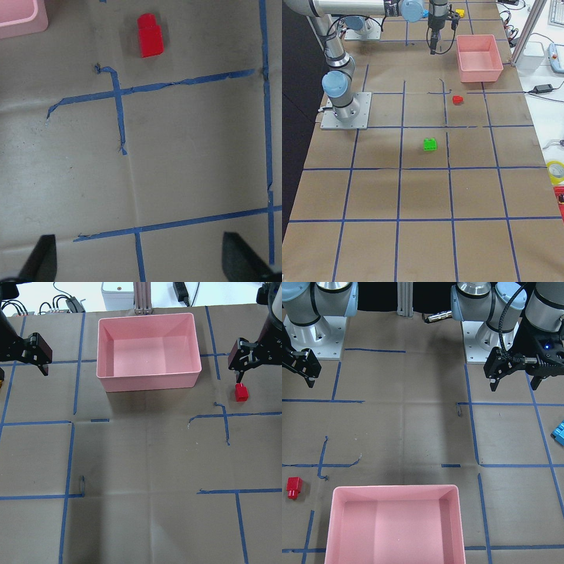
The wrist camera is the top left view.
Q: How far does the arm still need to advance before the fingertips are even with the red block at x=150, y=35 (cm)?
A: approximately 25.0cm
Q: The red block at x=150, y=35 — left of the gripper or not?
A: no
